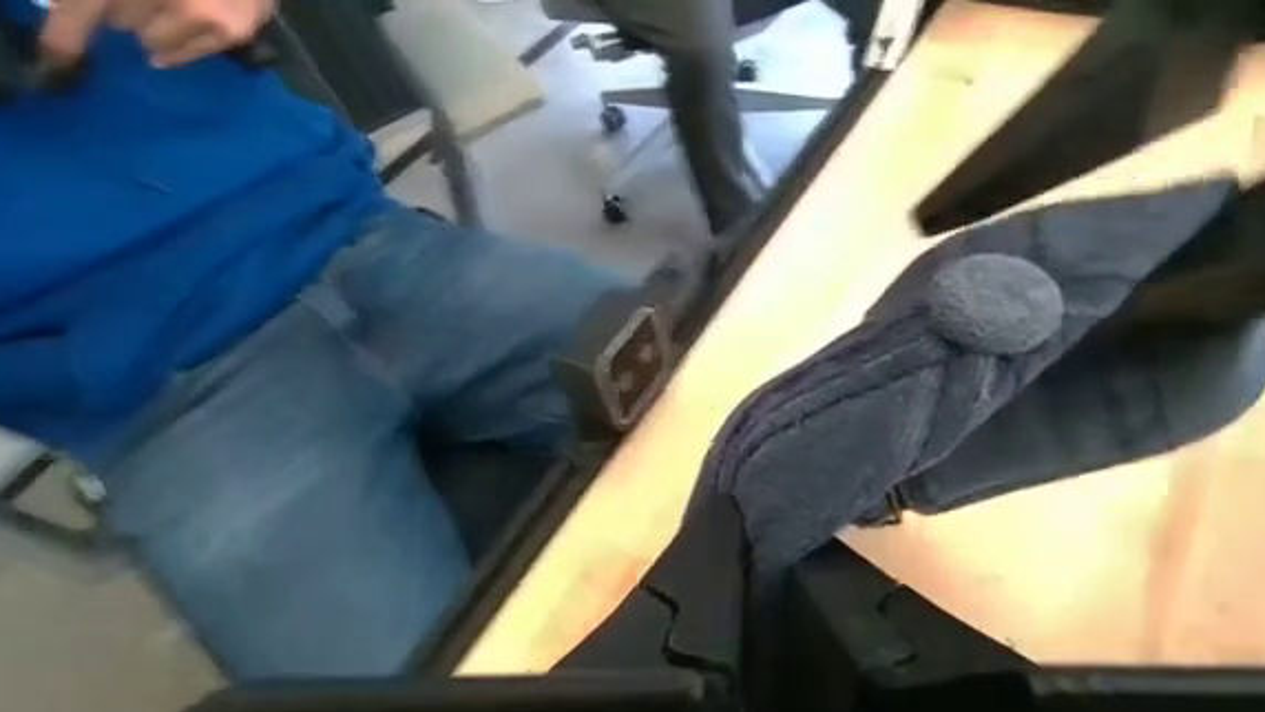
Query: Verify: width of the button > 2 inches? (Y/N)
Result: N.
